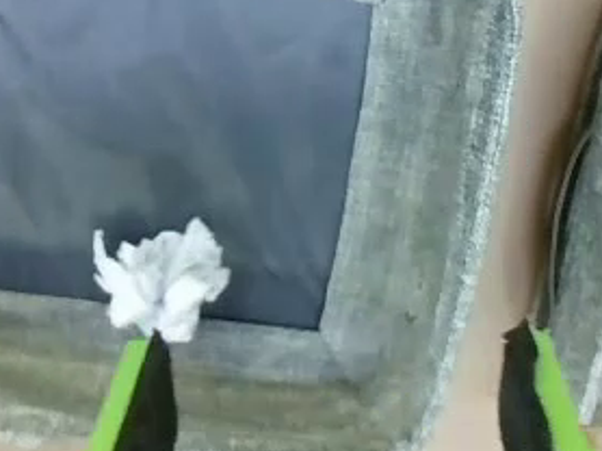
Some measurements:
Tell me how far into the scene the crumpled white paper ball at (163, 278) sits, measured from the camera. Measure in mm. 344
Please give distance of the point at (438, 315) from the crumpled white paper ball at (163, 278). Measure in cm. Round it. 12
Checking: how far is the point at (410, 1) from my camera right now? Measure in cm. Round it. 33
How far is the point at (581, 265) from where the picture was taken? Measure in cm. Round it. 34
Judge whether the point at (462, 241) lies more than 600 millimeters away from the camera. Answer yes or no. no
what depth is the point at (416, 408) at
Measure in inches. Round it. 13
